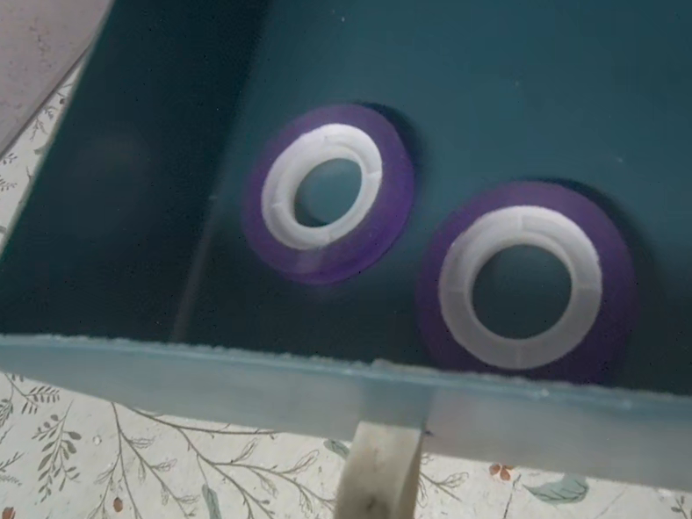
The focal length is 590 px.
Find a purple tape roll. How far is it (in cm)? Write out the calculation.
Pixel: (329, 252)
Edge pixels: (260, 259), (396, 132)
Size in pixels = sqrt((396 - 260)**2 + (259 - 132)**2) = 186 px
Real size ~ 5.2 cm
Depth = focal length * real size / size in pixels = 590 * 5.2 / 186 = 16.5 cm
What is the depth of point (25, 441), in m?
0.378
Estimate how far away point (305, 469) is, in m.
0.313
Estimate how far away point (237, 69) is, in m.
0.198
